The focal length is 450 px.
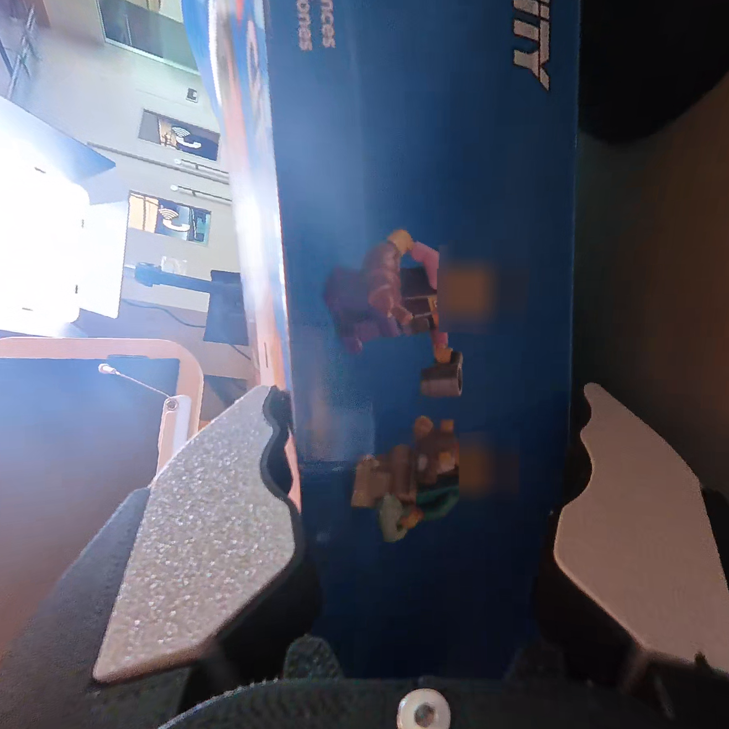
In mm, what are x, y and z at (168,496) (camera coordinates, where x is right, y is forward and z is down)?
(-36, 88, 26)

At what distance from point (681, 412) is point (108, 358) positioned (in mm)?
515

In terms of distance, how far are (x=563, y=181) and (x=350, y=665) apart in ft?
0.426

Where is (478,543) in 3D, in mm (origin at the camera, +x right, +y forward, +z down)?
(30, 107, 47)

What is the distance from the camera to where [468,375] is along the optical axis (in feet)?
0.343

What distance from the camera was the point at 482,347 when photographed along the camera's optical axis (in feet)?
0.344

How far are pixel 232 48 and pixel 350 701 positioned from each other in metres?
0.148

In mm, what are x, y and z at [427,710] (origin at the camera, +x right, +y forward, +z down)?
(8, 47, 40)

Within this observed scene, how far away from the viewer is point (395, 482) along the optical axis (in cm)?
10.4

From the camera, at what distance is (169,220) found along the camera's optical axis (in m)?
5.380

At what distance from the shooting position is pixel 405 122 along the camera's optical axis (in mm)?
101

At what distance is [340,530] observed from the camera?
0.340 ft

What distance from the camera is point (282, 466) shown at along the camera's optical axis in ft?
0.343

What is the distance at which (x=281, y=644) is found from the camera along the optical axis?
6.9 cm

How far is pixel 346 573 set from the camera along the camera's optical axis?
0.104m
